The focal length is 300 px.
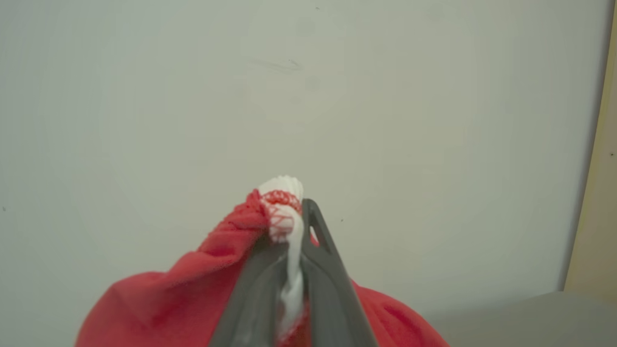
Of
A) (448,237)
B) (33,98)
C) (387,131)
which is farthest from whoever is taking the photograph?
(448,237)

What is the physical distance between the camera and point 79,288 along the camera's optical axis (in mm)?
434

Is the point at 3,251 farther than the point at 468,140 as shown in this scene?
No

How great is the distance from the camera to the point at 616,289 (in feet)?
2.24

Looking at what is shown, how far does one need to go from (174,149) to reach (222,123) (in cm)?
8.5

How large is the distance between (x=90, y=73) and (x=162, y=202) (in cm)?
20.6

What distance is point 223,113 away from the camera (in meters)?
0.48

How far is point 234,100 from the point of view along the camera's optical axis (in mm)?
481

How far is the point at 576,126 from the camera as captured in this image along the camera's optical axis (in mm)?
758

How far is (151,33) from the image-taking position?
0.43 metres

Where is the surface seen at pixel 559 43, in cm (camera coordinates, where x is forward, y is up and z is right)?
(68.0, 29.9, 57.6)

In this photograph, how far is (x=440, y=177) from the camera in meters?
0.63

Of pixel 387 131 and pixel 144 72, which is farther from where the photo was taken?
pixel 387 131

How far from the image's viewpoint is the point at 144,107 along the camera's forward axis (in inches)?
17.35

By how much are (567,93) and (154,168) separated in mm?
935

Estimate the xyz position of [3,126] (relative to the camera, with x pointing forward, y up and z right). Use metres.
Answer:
(0.384, 0.066, -0.415)

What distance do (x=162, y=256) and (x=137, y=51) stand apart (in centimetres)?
31.4

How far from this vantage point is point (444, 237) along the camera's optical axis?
2.160 ft

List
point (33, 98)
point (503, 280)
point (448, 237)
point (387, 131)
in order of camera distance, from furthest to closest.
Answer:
point (503, 280) > point (448, 237) > point (387, 131) > point (33, 98)

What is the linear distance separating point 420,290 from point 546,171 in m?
0.46

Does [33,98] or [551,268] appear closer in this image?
[33,98]

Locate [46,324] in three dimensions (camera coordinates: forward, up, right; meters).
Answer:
(0.421, -0.236, -0.413)

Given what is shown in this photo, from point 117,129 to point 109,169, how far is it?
0.197 feet
